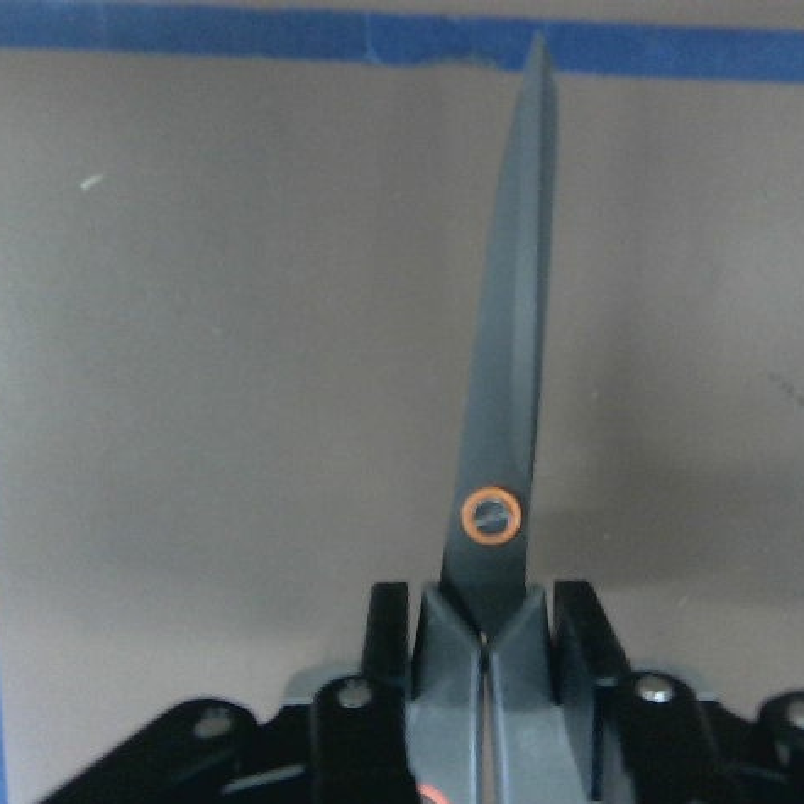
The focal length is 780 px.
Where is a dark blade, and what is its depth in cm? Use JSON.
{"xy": [479, 574], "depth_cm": 13.8}
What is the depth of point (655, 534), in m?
0.191
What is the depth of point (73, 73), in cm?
17.9
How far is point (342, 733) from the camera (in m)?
0.104
